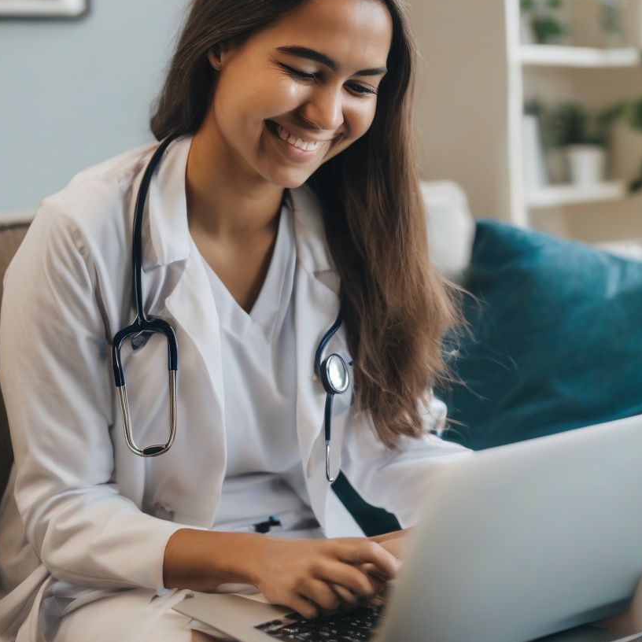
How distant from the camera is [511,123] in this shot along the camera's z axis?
8.67 feet

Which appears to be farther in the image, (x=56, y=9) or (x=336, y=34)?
(x=56, y=9)

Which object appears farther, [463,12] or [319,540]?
[463,12]

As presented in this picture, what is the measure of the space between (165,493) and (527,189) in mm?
1972

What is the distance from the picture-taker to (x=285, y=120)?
45.6 inches

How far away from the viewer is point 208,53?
1197 mm

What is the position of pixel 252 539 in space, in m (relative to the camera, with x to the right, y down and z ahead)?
(-0.07, 0.22, 1.02)

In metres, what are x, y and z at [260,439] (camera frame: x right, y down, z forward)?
(-0.08, 0.15, 1.26)

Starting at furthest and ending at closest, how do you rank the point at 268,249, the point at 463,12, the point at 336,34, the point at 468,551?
the point at 463,12
the point at 268,249
the point at 336,34
the point at 468,551

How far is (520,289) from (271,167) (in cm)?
72

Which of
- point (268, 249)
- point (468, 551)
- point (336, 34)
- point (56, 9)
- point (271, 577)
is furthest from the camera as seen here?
point (56, 9)

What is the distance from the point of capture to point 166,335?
1145 mm

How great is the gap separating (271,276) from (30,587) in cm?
48

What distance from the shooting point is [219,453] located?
1175mm

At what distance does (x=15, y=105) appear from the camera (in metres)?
2.06

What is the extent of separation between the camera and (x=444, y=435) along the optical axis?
1714 mm

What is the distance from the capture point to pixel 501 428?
65.8 inches

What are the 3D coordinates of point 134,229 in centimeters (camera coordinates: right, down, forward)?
(-22, -11, 116)

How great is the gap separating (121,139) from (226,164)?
3.58ft

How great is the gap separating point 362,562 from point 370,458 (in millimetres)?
445

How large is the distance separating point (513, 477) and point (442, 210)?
124 cm

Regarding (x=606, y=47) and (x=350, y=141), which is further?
(x=606, y=47)

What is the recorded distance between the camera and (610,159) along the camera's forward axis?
328cm
